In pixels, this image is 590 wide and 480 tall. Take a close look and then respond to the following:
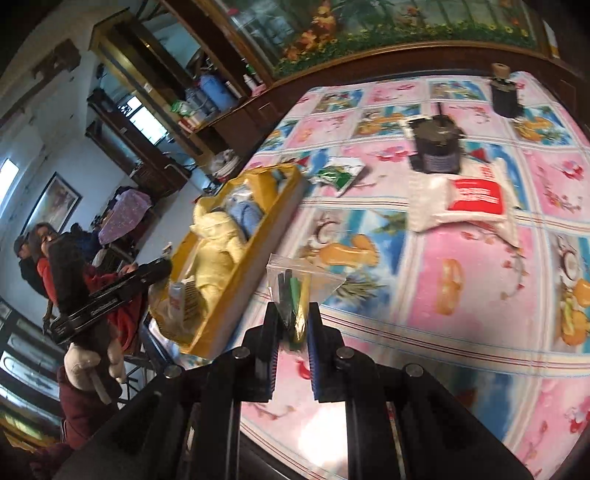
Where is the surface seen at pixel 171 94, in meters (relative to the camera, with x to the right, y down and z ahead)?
(-1.138, -1.459, 1.534)

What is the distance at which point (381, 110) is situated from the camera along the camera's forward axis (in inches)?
14.59

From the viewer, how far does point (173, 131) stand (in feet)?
6.243

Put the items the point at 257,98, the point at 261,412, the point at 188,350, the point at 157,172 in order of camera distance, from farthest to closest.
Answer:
the point at 157,172, the point at 257,98, the point at 188,350, the point at 261,412

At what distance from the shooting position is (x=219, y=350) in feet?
0.800

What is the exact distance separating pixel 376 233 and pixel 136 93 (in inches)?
102.45

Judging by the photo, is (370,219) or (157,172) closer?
(370,219)

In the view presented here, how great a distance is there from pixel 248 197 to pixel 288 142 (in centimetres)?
19.9

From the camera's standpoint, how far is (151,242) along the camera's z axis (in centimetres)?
290.3

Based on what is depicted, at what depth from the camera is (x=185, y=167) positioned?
3.470 meters

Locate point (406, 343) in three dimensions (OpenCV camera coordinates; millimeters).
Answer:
(94, 77, 161)

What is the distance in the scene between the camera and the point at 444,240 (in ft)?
0.615

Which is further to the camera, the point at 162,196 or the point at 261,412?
the point at 162,196

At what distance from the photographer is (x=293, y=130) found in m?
0.486

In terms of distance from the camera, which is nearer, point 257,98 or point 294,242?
point 294,242

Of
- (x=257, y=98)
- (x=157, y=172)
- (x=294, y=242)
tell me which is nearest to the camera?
(x=294, y=242)

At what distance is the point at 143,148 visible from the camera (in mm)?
2826

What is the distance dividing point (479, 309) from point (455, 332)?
0.029 meters

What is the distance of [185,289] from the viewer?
30.3cm

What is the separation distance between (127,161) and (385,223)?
16.899 feet

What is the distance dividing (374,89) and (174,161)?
3.810 m

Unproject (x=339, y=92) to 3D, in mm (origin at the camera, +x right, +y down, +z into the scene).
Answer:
(128, -436, 511)

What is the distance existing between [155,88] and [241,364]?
7.779 feet
